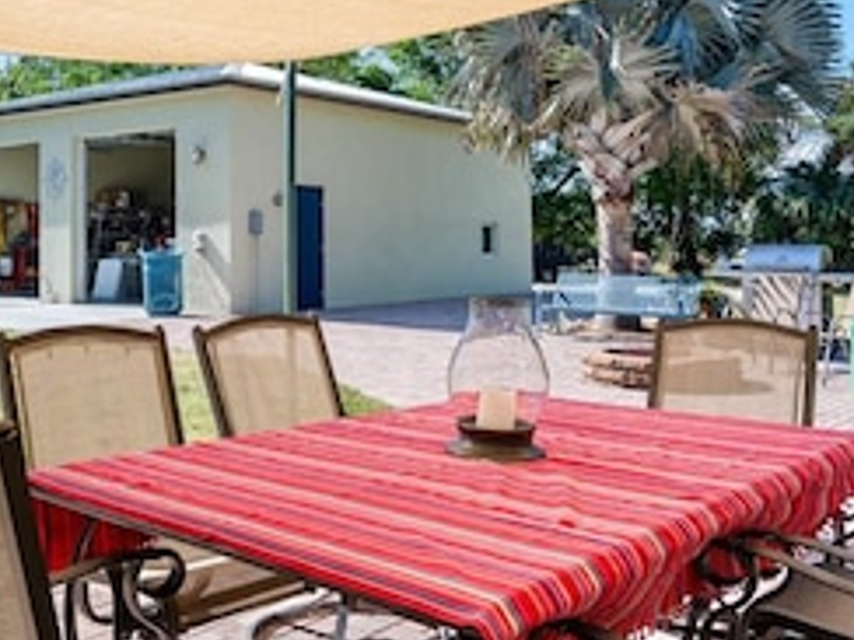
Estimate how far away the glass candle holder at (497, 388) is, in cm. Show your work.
Edge pixels: (499, 296), (499, 460)
Actual size ~ 41.6 cm
Apparent size = 460 - 296 = 164 px
Focal length ~ 1030 px
Depth = focal length * actual size / apparent size = 1030 * 41.6 / 164 = 261.3 cm
